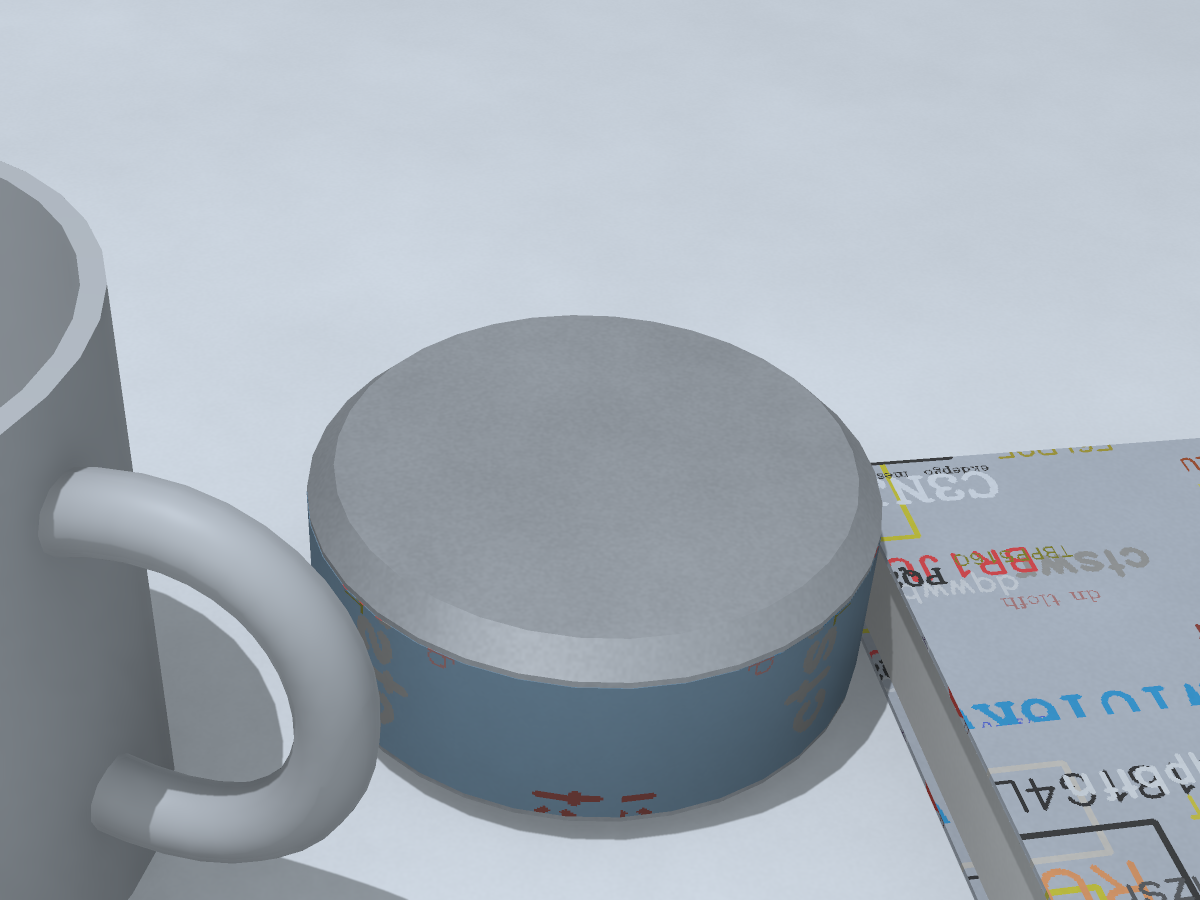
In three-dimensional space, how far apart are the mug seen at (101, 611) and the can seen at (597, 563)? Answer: roughly 2.6 inches
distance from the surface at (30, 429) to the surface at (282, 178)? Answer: roughly 8.5 inches
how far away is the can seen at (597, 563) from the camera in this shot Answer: roughly 9.3 inches
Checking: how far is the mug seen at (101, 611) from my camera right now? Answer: roughly 8.1 inches
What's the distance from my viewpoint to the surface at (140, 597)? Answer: roughly 8.6 inches
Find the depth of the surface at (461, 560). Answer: roughly 9.3 inches
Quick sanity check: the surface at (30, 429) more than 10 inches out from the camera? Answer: no
